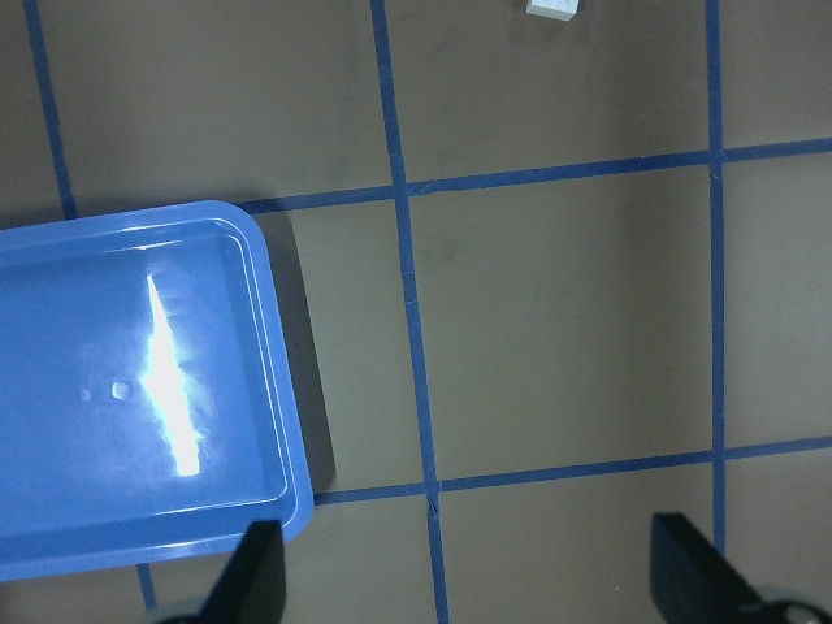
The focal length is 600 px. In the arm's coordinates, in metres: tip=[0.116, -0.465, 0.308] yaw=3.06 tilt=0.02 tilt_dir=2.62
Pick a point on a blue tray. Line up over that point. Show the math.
Blue tray: at (151, 441)
Spot straight below the gripper: (426, 338)
Error right in the picture: about -0.220 m
Error up in the picture: about -0.077 m
Picture right, in the arm's axes = (cos(yaw), sin(yaw)) = (cos(3.06), sin(3.06)) = (-0.997, 0.082)
Picture up, in the arm's axes = (-sin(yaw), cos(yaw)) = (-0.082, -0.997)
Move = error right * picture right + error up * picture up = -0.220 * (-0.997, 0.082) + (-0.077) * (-0.082, -0.997) = (0.226, 0.059) m
New position = tip + move = (0.116, -0.465) + (0.226, 0.059) = (0.342, -0.406) m
Distance to move = sqrt(0.226^2 + 0.059^2) = 0.234 m
Lined up to begin with (within 0.02 m)? 0.234 >= 0.02, so no
